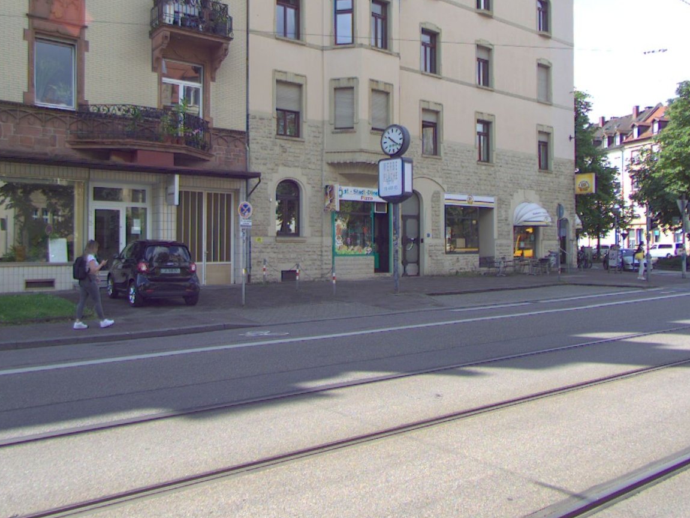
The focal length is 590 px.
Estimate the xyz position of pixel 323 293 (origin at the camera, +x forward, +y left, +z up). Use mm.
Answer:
(16835, 633, -924)

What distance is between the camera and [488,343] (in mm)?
9206

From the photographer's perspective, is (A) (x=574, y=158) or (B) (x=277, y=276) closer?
(B) (x=277, y=276)

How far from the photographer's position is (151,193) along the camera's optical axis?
18.2m

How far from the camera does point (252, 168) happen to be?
19386mm

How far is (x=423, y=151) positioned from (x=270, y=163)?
812 cm

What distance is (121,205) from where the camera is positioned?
58.5ft

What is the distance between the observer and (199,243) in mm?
19323

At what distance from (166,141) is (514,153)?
63.4 ft

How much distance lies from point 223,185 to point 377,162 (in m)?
5.33

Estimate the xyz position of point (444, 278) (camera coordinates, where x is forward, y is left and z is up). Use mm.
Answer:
(22698, -3645, -693)

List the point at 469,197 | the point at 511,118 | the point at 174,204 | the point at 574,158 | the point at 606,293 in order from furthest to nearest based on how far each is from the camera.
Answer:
the point at 574,158 > the point at 511,118 > the point at 469,197 > the point at 606,293 > the point at 174,204

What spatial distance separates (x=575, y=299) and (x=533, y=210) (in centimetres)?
1299

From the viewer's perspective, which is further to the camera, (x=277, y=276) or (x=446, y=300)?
(x=277, y=276)

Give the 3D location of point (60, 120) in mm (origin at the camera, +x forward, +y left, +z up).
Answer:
(15977, 8148, 3816)

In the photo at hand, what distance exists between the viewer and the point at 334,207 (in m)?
22.8

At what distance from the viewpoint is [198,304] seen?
1371cm

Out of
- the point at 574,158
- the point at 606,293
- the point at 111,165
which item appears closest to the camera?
the point at 111,165

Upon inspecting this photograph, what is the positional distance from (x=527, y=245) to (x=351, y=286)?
53.0ft

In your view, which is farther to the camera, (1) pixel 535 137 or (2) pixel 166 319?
(1) pixel 535 137

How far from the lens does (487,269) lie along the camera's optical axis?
1132 inches

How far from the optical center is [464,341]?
947 centimetres

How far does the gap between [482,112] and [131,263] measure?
2049cm
